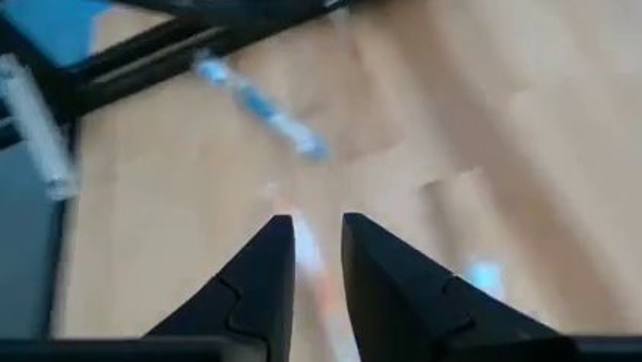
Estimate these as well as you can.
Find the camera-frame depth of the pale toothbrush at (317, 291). 0.354 m.
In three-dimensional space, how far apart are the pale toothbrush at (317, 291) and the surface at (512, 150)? 0.172 m.
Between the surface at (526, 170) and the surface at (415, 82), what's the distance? 0.117 m.
